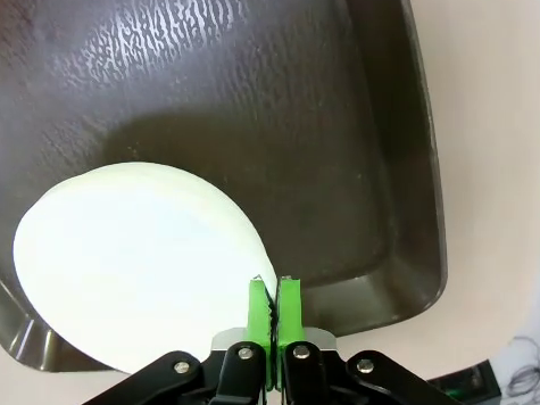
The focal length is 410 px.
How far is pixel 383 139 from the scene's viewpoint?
0.177 metres

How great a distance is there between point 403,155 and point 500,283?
129 millimetres

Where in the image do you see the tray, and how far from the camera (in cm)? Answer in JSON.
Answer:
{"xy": [241, 47], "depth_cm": 15.7}

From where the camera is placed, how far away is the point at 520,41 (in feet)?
0.502

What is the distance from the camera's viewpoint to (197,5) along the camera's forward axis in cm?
14.8

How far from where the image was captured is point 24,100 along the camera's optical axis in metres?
0.167

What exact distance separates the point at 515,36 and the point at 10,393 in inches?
19.20

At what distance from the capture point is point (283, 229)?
20.6cm

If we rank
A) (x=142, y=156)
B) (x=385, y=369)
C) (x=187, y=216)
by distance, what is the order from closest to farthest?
1. (x=385, y=369)
2. (x=187, y=216)
3. (x=142, y=156)

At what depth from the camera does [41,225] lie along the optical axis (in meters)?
0.137

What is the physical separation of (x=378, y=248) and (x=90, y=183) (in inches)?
5.80

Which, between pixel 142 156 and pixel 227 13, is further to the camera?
pixel 142 156

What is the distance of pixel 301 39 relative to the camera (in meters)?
0.156

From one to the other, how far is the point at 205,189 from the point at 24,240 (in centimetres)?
7.6

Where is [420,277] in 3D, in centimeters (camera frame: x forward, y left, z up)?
(20.3, -7.8, -3.9)

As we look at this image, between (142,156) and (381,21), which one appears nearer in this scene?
(381,21)

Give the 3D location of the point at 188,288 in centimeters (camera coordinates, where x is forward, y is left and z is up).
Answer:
(14.9, 3.0, -3.2)

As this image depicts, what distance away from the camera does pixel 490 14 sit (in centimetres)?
14.8
